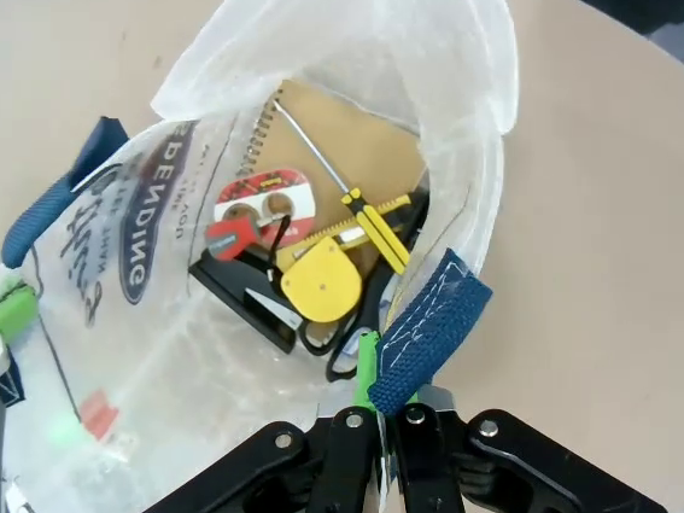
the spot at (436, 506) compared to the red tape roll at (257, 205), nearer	The spot at (436, 506)
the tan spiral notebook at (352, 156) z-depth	367 millimeters
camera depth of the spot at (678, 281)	352 millimeters
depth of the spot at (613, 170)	342 millimeters
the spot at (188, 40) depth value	388 millimeters
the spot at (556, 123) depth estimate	340 millimeters
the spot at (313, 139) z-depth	367 millimeters
